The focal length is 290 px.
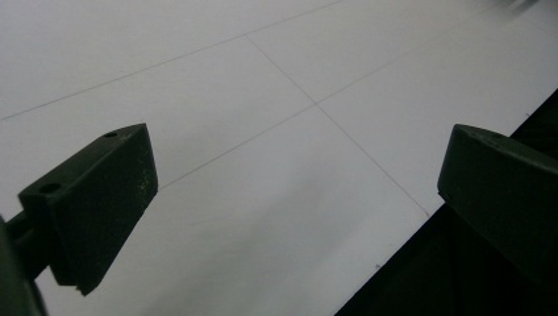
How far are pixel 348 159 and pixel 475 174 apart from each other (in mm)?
115

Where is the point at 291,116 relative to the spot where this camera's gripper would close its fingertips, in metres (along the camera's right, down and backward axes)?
(0.004, -0.025, -0.096)

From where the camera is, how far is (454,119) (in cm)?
22.5

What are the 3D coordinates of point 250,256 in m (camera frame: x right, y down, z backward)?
(-0.015, 0.051, -0.149)

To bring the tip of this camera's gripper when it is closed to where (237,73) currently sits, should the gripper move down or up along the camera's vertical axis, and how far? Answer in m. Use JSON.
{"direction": "up", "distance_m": 0.061}

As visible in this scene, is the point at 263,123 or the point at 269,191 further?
the point at 263,123

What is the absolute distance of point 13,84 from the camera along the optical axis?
18.4cm

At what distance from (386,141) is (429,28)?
0.167 m

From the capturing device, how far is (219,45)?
23.3 centimetres

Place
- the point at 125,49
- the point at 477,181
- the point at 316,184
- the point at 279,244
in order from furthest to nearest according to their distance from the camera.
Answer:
1. the point at 125,49
2. the point at 316,184
3. the point at 279,244
4. the point at 477,181

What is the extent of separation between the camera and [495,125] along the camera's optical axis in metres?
0.227

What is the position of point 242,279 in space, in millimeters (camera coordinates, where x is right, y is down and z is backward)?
(-18, 61, -142)

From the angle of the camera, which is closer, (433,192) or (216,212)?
(216,212)

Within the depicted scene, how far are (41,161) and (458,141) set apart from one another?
201 millimetres

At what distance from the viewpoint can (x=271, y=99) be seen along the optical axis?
0.209 m

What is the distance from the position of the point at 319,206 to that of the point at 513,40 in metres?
0.301

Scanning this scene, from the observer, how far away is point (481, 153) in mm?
74

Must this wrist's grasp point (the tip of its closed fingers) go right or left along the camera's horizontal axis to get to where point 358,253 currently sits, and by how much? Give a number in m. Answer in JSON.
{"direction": "right", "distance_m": 0.039}

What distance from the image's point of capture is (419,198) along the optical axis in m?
0.182

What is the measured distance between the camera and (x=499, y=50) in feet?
0.938

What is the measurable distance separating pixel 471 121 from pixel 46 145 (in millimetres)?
296

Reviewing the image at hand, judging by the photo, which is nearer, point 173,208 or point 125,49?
point 173,208

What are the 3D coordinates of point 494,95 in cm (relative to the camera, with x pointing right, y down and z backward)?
(18.8, -5.5, -24.8)

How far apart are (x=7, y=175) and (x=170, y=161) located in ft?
0.274

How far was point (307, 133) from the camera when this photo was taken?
19.7cm

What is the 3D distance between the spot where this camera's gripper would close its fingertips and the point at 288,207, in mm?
68

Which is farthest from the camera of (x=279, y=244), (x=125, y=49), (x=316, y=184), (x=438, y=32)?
(x=438, y=32)
